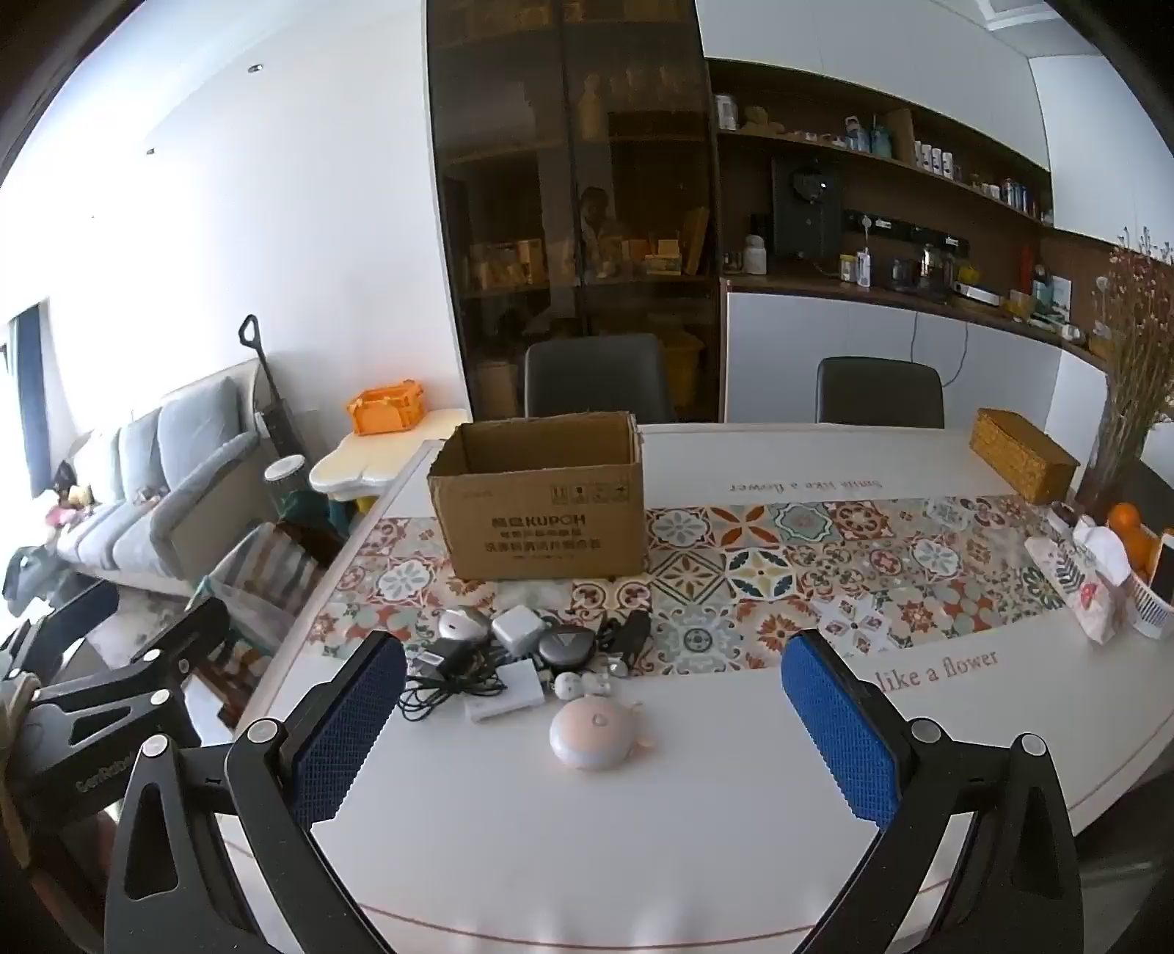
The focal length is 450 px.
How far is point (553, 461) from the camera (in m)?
0.619
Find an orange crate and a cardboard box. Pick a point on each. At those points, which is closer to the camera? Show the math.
Orange crate: at (381, 409), depth ≈ 162.2 cm
Cardboard box: at (544, 498), depth ≈ 47.9 cm
Compare the depths: 47.9 < 162.2
Answer: cardboard box
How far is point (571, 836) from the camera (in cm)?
28.6
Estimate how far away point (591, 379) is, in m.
1.165
